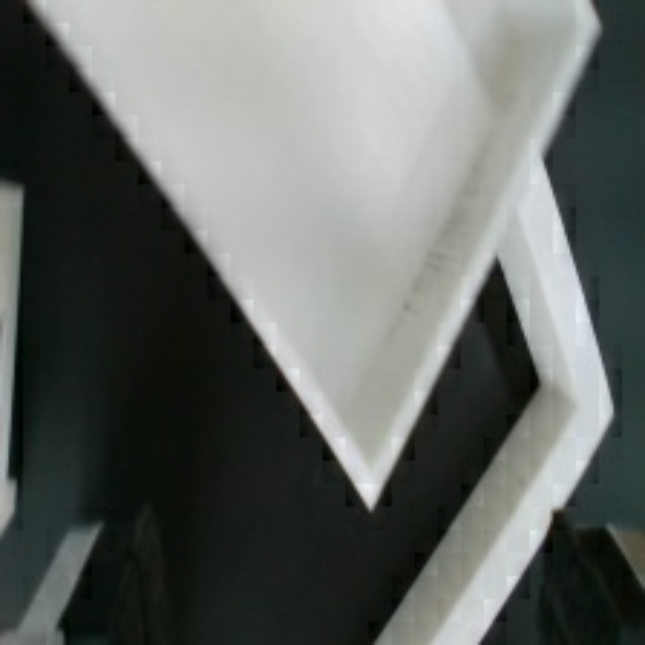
Input: Compare the point at [139, 240] with the point at [465, 240]: which one is closer to the camera?
Output: the point at [465, 240]
Input: What's the camera depth reading for the point at [185, 560]?
Output: 22.8 cm
Input: How far is the point at [185, 560] from the point at [73, 171]?
Output: 11.6 cm
Input: camera to the point at [24, 64] distance pls
Output: 19.4 cm
